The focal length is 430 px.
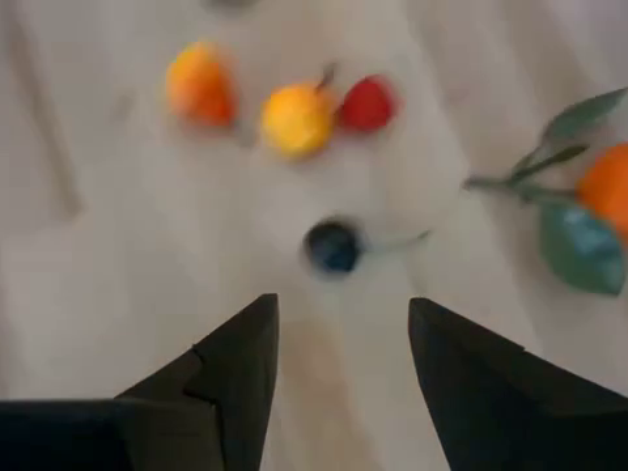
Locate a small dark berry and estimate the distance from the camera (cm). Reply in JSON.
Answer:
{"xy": [332, 245], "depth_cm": 17.7}

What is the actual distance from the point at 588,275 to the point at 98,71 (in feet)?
0.781

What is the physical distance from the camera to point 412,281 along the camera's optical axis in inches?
7.73

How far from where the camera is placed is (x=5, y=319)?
183 millimetres

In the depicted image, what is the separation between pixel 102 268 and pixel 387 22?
18.0cm

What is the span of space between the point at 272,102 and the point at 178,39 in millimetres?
66

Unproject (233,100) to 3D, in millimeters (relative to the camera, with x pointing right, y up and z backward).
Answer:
(-36, 61, -191)

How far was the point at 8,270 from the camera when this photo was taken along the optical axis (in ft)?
0.609

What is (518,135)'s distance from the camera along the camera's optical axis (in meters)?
0.207

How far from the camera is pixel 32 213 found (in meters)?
0.189

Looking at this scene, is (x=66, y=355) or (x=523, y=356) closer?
(x=523, y=356)

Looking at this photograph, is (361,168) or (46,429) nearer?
(46,429)

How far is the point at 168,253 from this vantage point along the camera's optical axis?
0.627ft

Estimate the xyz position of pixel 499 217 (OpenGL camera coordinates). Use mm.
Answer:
(88, 8, -202)

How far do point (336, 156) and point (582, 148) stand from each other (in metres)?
0.119

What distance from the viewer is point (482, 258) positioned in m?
0.200

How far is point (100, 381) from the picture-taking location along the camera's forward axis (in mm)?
183

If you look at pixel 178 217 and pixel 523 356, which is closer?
pixel 523 356
